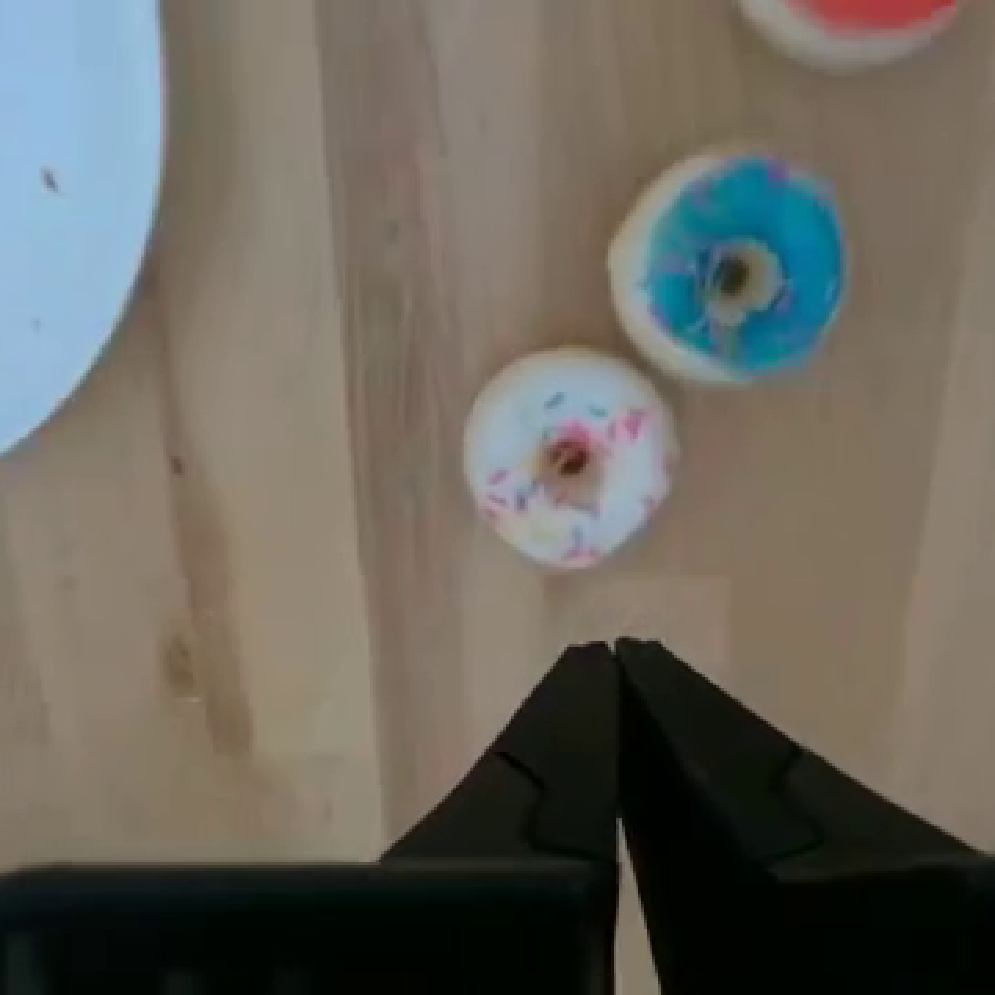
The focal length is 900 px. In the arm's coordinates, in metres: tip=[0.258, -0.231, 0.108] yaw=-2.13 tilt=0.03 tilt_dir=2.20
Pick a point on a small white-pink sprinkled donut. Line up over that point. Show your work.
Small white-pink sprinkled donut: pixel (573, 451)
Spot straight below the gripper: (573, 436)
Gap right in the image ≈ 0.000 m
Gap up in the image ≈ -0.004 m
Image right, in the arm's axes = (cos(yaw), sin(yaw)) = (cos(-2.13), sin(-2.13)) = (-0.531, -0.848)
Image up, in the arm's axes = (-sin(yaw), cos(yaw)) = (0.848, -0.531)
Move = gap right * image right + gap up * image up = 0.000 * (-0.531, -0.848) + (-0.004) * (0.848, -0.531) = (-0.003, 0.002) m
Target = tip + move = (0.258, -0.231) + (-0.003, 0.002) = (0.255, -0.229) m
Length of the move = sqrt((-0.003)^2 + 0.002^2) = 0.004 m
Lined up to begin with (within 0.02 m)? 0.004 < 0.02, so yes
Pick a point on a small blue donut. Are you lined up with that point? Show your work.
Small blue donut: pixel (731, 244)
Spot straight below the gripper: (573, 436)
Gap right in the image ≈ 0.032 m
Gap up in the image ≈ 0.041 m
Image right, in the arm's axes = (cos(yaw), sin(yaw)) = (cos(-2.13), sin(-2.13)) = (-0.531, -0.848)
Image up, in the arm's axes = (-sin(yaw), cos(yaw)) = (0.848, -0.531)
Move = gap right * image right + gap up * image up = 0.032 * (-0.531, -0.848) + 0.041 * (0.848, -0.531) = (0.018, -0.049) m
Target = tip + move = (0.258, -0.231) + (0.018, -0.049) = (0.276, -0.280) m
Length of the move = sqrt(0.018^2 + (-0.049)^2) = 0.052 m
Lined up (within 0.02 m)? 0.052 >= 0.02, so no
